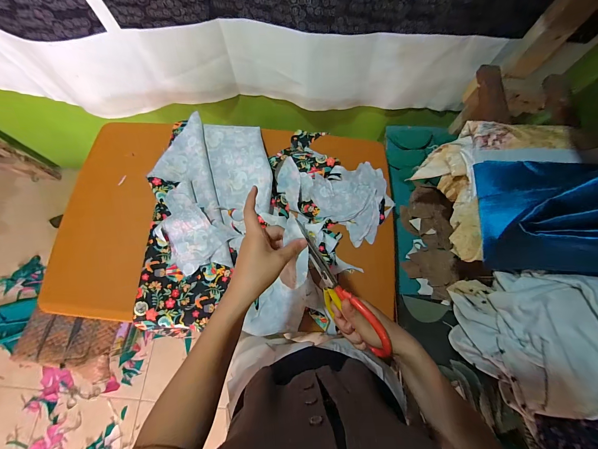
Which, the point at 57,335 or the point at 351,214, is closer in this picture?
the point at 351,214

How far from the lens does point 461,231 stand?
0.443 meters

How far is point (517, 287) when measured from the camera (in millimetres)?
383

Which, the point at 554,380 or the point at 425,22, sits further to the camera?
the point at 425,22

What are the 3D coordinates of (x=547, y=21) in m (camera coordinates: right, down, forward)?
(0.459, -0.374, 0.480)

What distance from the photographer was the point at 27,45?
22.98 inches

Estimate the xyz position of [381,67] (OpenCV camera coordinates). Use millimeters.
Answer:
(214, -409, 677)

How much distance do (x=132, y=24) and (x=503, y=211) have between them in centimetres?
81.8

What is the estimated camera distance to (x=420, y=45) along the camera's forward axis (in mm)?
627

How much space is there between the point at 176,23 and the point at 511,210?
2.498ft

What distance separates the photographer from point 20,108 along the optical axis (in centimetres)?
110.1

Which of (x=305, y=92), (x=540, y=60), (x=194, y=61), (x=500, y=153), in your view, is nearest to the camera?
(x=500, y=153)

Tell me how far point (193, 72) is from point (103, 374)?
1041mm

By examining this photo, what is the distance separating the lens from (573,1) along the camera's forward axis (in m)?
0.436

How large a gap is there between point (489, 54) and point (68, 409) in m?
1.876

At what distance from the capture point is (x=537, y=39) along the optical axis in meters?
0.508

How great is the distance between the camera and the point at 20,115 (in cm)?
110.3

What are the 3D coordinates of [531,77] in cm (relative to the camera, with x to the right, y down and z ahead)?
(52.4, -33.2, 58.6)

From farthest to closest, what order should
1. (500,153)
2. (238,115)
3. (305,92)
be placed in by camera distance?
(238,115), (305,92), (500,153)

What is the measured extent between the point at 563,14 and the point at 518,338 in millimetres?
560

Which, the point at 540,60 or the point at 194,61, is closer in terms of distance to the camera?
the point at 540,60

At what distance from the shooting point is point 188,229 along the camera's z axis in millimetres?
571

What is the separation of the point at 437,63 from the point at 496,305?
60.5 centimetres
